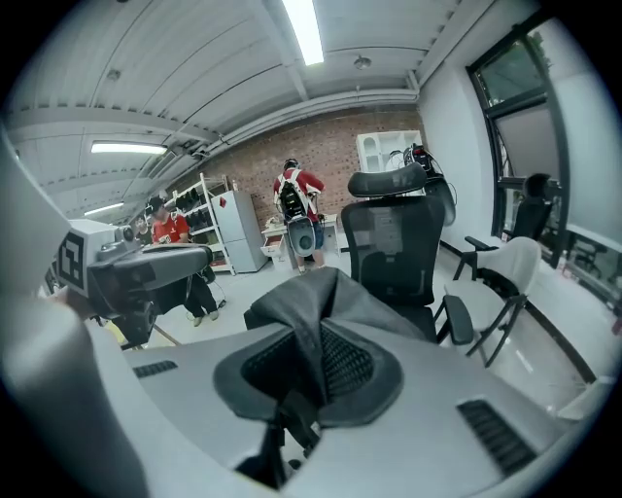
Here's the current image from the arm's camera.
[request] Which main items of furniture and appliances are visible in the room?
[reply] Office chairs, a refrigerator, shelving and a white cabinet
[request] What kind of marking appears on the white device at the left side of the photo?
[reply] A black and white square marker
[request] Using depth, how far is the chair at column 395, row 243 from the surface at column 258, row 250? Use a full sentence.
[reply] The estimated distance from the surface at column 258, row 250 to the chair at column 395, row 243 is 2.43m.
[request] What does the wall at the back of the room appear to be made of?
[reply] Brick
[request] How do the chair at column 395, row 243 and the surface at column 428, row 217 compare, which is closer to the camera? Use a full sentence.
[reply] Of the surface at column 428, row 217 and the chair at column 395, row 243, the one nearer the lens is the surface at column 428, row 217.
